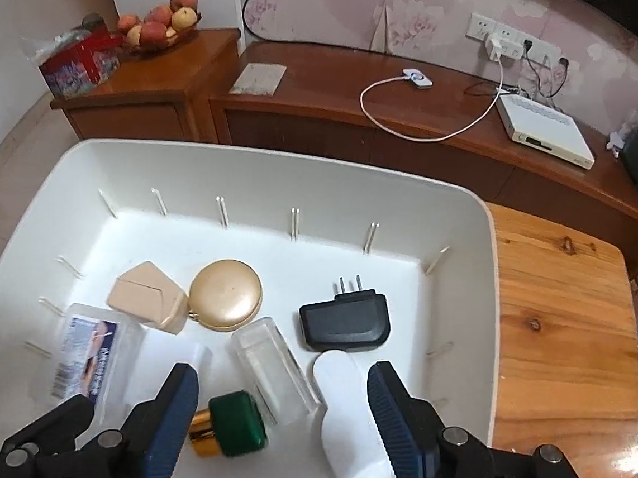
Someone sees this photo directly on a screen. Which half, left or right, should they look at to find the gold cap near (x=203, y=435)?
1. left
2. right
1.
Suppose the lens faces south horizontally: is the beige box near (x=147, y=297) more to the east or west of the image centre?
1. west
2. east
2.
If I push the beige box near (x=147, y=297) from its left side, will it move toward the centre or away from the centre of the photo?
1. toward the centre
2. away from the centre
1.
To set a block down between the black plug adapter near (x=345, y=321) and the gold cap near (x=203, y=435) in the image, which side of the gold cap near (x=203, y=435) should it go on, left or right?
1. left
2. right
2.
